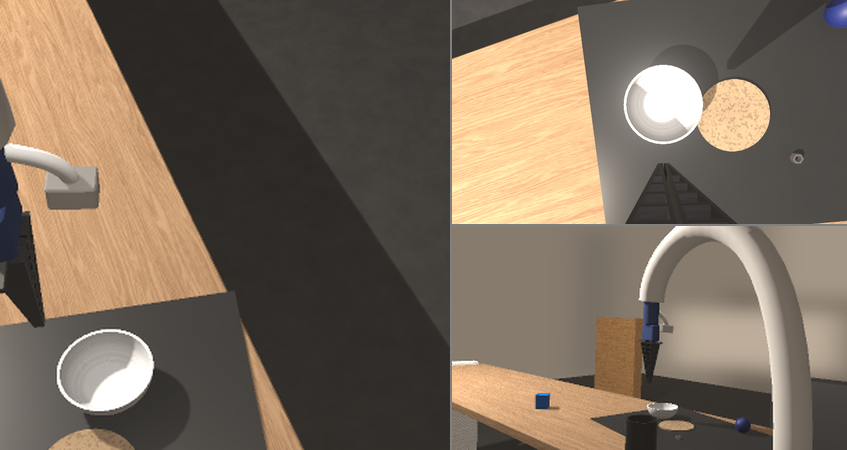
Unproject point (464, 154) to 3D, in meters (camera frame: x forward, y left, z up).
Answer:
(0.275, 0.275, -0.063)

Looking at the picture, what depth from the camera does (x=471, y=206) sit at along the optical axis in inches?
11.04

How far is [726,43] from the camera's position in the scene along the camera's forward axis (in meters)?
0.252

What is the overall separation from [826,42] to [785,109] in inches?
4.06

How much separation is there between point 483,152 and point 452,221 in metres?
0.122

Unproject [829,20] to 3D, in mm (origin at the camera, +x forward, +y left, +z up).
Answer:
(229, -224, 113)

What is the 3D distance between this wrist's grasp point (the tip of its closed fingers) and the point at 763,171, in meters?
0.191

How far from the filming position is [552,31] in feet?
0.849

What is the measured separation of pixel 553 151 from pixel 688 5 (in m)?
0.280

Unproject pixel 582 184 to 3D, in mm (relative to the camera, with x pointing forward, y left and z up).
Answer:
(274, 100, -107)

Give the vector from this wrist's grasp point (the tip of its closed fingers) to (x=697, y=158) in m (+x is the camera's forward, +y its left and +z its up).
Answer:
(0.111, -0.057, -0.019)

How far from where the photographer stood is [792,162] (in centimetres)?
26.2

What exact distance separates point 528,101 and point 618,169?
16.1cm

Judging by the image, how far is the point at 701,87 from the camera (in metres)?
0.257

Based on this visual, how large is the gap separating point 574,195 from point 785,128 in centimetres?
31.8

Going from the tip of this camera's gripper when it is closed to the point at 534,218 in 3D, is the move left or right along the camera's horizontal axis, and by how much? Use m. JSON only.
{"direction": "left", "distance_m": 0.185}

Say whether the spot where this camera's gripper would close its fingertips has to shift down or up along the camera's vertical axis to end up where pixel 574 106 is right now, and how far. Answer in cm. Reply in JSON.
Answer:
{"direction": "up", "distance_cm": 5.6}

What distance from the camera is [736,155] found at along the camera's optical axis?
0.263 m

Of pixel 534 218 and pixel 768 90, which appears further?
pixel 534 218

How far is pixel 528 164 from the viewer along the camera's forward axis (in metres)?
0.274

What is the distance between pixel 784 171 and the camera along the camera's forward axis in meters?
0.263

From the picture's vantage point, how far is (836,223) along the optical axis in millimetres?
270

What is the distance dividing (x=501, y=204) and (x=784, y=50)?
1.526ft
